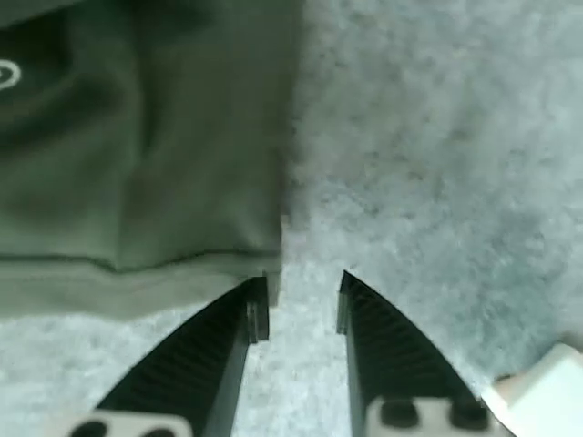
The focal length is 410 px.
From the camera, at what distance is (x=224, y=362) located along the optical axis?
96 mm

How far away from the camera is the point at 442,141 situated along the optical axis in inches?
5.38

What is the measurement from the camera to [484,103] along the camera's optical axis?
132mm

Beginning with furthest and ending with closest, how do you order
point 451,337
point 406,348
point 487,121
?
1. point 451,337
2. point 487,121
3. point 406,348

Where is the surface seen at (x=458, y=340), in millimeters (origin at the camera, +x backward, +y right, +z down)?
(-188, 79, 57)

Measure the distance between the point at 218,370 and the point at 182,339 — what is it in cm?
1.5

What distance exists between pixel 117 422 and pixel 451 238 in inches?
5.37

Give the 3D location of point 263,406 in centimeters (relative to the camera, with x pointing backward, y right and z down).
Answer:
(-19.8, -1.0, 9.1)

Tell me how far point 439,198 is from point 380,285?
4.4 centimetres

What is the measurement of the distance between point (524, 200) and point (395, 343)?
9.8 cm

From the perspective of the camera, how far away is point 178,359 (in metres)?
0.096

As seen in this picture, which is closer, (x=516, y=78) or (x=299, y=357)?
(x=516, y=78)

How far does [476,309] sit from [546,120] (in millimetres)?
86

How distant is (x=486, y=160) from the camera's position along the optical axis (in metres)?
0.147

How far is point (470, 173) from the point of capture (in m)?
0.148

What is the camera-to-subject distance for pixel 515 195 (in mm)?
160

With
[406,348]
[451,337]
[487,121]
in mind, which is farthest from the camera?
[451,337]

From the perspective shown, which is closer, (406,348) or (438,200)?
(406,348)

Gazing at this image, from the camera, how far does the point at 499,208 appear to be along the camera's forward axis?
16.2cm

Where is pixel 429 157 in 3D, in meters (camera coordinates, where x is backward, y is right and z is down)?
(-0.139, 0.049, -0.020)

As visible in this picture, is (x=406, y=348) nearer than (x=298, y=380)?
Yes

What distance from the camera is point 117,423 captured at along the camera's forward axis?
7.3 cm
